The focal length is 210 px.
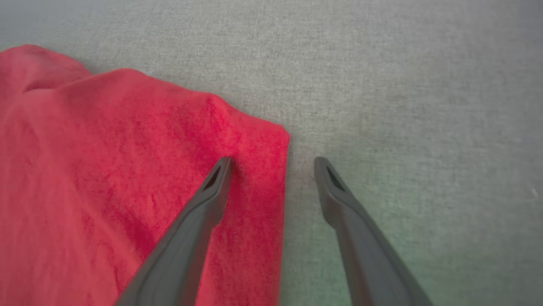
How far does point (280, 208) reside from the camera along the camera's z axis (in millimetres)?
111

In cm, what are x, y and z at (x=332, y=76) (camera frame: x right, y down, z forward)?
(4.1, -4.9, 13.6)

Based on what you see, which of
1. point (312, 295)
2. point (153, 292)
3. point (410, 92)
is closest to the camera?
point (153, 292)

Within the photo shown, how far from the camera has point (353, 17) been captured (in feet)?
0.494

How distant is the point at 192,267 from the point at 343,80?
13.1 cm

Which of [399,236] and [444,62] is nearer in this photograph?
[399,236]

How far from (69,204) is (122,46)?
131 millimetres

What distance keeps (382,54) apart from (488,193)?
104 mm

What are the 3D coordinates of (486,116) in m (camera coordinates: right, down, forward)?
(0.131, -0.021, 0.119)

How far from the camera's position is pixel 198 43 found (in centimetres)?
15.8

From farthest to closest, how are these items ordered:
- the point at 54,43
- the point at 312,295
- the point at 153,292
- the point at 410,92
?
the point at 54,43 → the point at 410,92 → the point at 312,295 → the point at 153,292

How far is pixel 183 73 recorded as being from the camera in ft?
0.494

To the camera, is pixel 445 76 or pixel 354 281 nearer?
pixel 354 281

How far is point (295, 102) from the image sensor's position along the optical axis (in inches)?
5.24

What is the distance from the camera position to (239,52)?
15.0 centimetres

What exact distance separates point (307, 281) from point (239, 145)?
81mm

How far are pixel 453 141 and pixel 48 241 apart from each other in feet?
0.810

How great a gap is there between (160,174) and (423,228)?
0.149 metres

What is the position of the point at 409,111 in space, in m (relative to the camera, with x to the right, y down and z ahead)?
(0.085, -0.024, 0.124)

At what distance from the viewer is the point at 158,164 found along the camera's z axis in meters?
0.122

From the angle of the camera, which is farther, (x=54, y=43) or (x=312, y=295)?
(x=54, y=43)

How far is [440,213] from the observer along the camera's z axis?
108 mm

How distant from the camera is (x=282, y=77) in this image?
140mm
